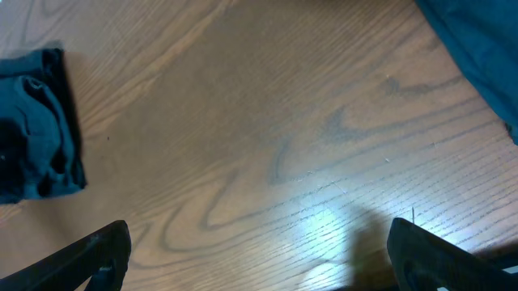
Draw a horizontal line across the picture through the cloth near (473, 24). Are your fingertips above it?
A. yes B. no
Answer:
B
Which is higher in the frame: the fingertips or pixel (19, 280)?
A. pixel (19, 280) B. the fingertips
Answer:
B
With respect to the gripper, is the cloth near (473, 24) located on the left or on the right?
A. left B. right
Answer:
B
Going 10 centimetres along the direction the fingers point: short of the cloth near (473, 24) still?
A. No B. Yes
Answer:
B
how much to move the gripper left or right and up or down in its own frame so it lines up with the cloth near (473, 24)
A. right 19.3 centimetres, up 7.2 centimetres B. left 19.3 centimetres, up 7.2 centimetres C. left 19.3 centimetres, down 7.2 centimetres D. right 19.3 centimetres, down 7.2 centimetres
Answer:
A
